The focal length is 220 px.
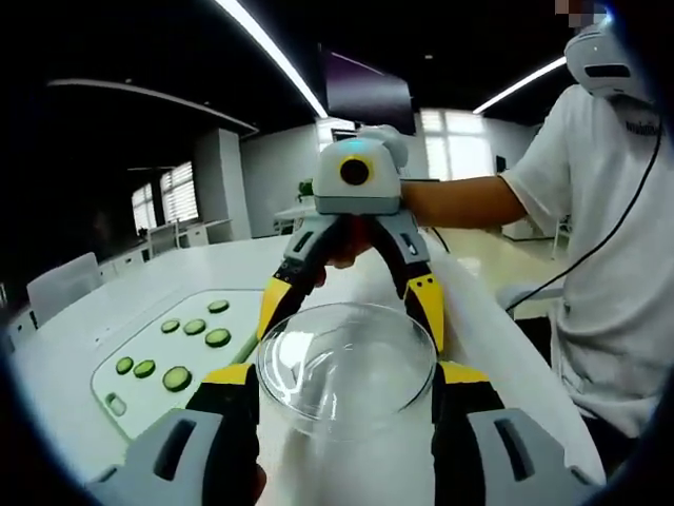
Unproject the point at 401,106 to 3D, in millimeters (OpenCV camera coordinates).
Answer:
(296, -764, 924)

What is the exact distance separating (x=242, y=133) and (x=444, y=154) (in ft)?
14.697

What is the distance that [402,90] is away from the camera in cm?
91.9

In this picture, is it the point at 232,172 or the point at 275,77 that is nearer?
the point at 275,77

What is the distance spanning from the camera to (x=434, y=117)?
3816mm

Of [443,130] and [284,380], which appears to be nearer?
[284,380]

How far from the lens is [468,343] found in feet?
0.554

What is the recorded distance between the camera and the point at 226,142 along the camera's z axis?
358.2cm

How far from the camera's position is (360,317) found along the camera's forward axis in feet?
0.529

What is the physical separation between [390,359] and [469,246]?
320.1 centimetres

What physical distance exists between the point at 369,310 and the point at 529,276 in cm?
235.3

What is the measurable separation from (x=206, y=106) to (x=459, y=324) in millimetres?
3885

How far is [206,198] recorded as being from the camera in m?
3.704

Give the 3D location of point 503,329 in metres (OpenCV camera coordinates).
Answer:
(0.159, 0.072, 0.171)

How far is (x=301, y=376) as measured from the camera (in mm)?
115

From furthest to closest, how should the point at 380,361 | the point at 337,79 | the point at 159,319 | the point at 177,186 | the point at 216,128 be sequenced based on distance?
the point at 177,186
the point at 216,128
the point at 337,79
the point at 159,319
the point at 380,361

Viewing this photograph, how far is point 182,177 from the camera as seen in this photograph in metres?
3.722
